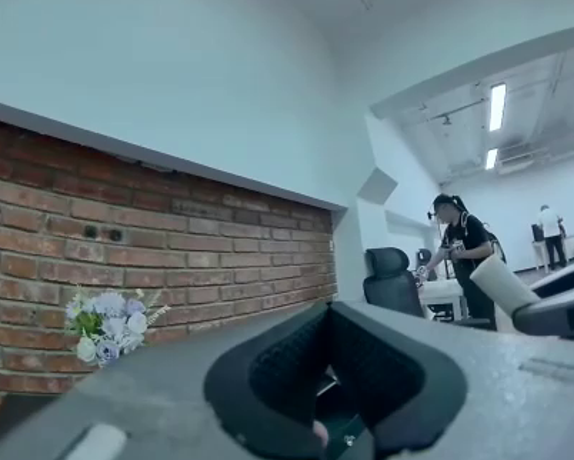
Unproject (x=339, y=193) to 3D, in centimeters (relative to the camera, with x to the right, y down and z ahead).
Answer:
(28.6, -19.8, 114.6)

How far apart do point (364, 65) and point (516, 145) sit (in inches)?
188.12

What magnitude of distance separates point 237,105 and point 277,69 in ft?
1.408

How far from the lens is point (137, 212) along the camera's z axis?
599 millimetres

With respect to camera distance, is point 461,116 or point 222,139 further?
point 461,116

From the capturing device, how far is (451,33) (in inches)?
29.17

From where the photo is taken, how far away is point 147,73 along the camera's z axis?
497 mm

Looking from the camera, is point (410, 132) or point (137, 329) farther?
point (410, 132)

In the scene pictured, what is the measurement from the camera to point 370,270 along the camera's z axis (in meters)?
1.106

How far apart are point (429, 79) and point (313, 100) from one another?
28.88 inches

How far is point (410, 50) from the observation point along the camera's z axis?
3.158 feet

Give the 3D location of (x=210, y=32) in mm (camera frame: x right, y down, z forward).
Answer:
(-352, -790, 653)

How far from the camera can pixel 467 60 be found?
0.713 metres

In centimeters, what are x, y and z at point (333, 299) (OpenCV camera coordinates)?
(24.8, 38.8, 116.9)

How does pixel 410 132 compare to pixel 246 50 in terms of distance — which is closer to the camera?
pixel 246 50

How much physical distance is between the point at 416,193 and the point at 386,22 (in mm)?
2047

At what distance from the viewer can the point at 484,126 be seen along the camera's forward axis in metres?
2.515

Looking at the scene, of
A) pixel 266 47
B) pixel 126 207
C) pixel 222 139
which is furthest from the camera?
pixel 266 47

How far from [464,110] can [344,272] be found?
3.229 metres

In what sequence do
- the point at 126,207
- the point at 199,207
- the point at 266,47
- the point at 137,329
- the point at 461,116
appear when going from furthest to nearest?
the point at 461,116 → the point at 266,47 → the point at 199,207 → the point at 126,207 → the point at 137,329

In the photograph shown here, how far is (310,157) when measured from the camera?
1012 mm

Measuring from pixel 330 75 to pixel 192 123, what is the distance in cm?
132.2

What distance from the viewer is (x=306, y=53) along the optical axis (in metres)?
1.170
